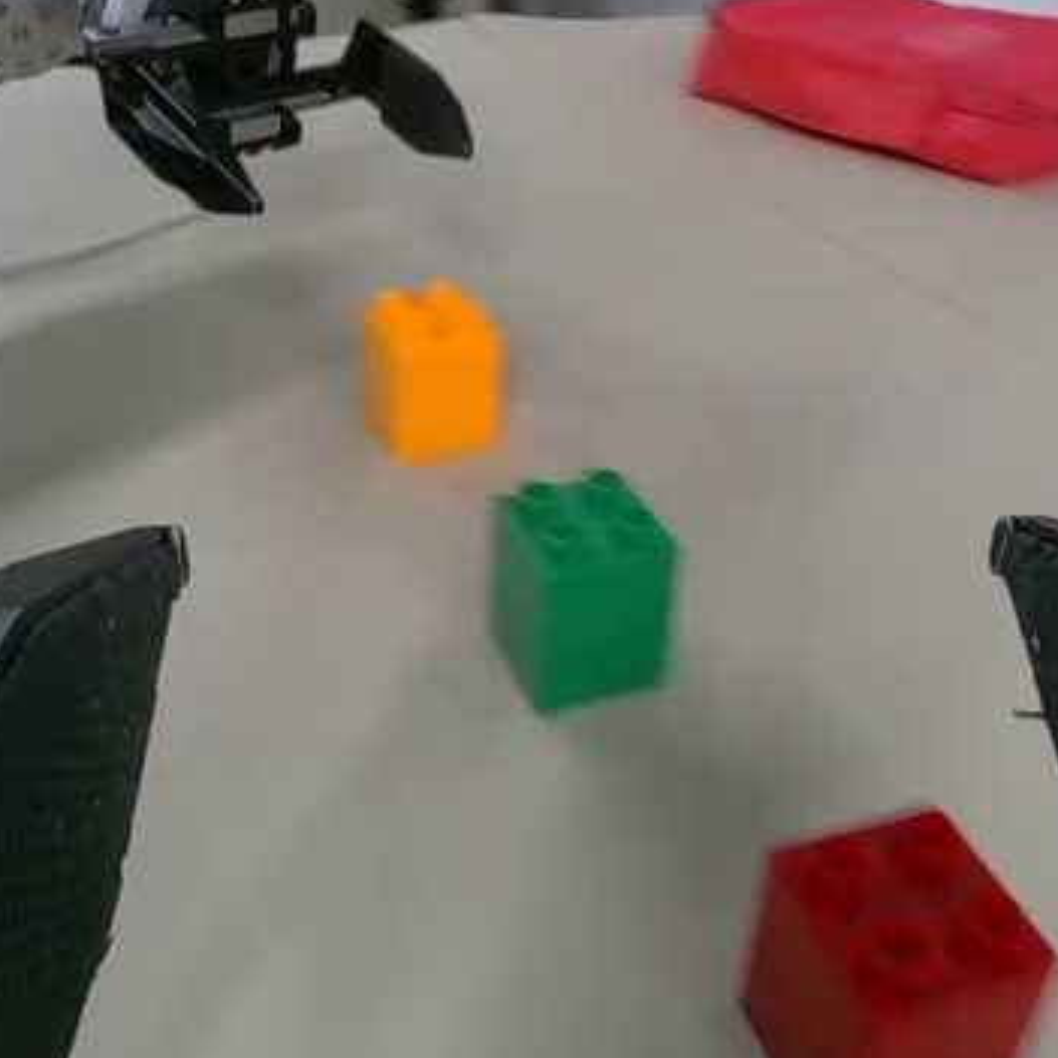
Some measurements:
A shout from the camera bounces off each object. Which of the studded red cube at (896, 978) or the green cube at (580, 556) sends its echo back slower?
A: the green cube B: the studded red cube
A
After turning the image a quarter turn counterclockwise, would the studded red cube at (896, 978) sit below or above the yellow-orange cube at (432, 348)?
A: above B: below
A
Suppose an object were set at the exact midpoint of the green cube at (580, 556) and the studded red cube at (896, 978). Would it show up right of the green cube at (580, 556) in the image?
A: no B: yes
B
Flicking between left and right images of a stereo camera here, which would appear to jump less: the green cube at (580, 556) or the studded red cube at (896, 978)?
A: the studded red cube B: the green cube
B
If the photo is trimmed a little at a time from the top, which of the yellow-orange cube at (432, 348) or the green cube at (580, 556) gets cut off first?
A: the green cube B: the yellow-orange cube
B
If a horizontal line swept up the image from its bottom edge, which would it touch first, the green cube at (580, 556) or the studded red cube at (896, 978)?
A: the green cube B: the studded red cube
B
